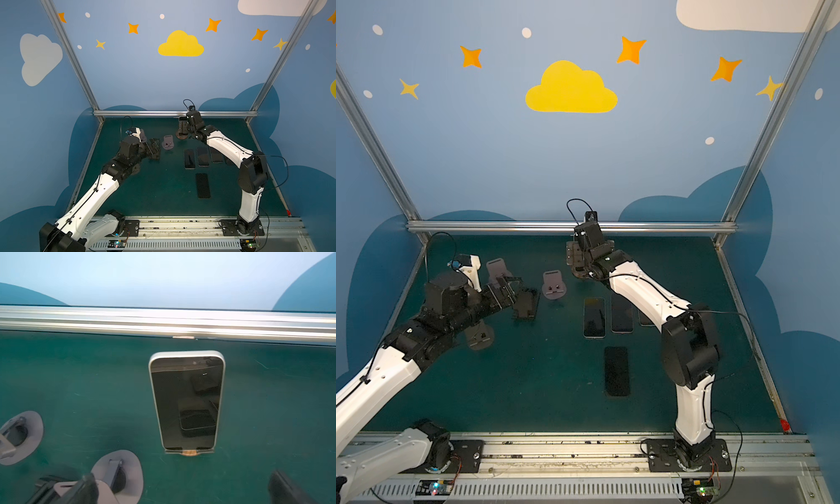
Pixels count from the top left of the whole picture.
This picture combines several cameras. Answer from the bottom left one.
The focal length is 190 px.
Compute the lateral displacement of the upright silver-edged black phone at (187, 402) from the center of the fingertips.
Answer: 10 mm right.
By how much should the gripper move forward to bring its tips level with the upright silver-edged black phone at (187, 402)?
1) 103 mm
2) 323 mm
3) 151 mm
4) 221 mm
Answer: 1
